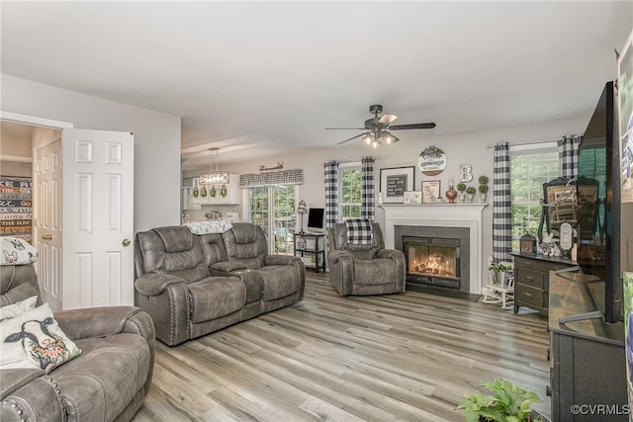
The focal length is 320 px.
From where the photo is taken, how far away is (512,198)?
14.8 ft

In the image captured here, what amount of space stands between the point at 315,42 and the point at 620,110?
1.75 meters

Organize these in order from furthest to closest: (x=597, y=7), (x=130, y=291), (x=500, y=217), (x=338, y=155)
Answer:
(x=338, y=155)
(x=500, y=217)
(x=130, y=291)
(x=597, y=7)

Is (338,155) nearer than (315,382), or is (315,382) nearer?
(315,382)

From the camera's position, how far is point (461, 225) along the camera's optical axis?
4.85 metres

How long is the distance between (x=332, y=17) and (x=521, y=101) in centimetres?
259

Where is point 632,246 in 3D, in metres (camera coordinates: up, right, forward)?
(-0.16, 1.40, 1.40)

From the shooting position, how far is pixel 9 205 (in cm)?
448

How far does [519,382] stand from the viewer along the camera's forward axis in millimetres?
2270

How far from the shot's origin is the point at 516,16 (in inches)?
75.7

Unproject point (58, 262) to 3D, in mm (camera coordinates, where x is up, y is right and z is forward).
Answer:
(-515, -2581, 3170)

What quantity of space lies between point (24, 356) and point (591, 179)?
3.23 metres

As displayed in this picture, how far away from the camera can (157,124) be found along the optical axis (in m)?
3.91

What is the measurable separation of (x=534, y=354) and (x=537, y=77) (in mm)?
2418

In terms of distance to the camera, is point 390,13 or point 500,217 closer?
point 390,13

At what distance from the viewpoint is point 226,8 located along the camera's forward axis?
6.07ft

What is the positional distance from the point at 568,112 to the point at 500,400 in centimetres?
404

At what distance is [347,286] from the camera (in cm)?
447

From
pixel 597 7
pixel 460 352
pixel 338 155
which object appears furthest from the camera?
pixel 338 155

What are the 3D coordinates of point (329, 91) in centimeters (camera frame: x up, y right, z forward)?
(119, 13, 315)

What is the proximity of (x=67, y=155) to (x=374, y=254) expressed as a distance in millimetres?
4105

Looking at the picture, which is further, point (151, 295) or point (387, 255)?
point (387, 255)

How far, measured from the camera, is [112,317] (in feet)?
6.46
